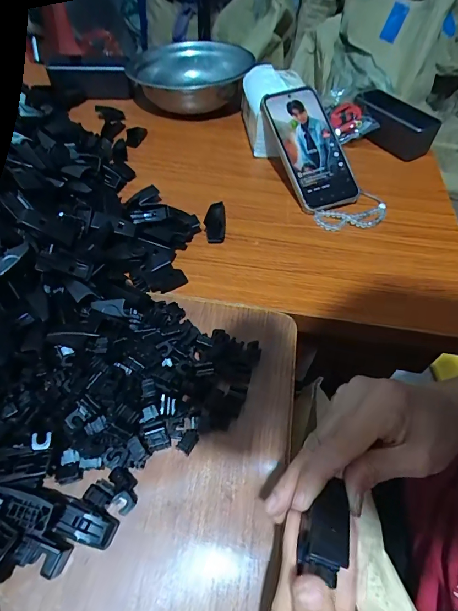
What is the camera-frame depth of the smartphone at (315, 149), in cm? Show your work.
Edge pixels: (286, 90), (334, 208)
True size across the line of sight ~ 17.0 cm
Apparent size = sqrt((334 - 286)**2 + (208 - 90)**2) = 127 px
Focal length ~ 350 px
Depth = focal length * true size / apparent size = 350 * 17.0 / 127 = 46.9 cm
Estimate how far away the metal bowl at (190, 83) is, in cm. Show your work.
Edge pixels: (126, 66), (255, 65)
True size across the line of sight ~ 22.4 cm
Apparent size = sqrt((255 - 126)**2 + (66 - 65)**2) = 129 px
Depth = focal length * true size / apparent size = 350 * 22.4 / 129 = 60.8 cm
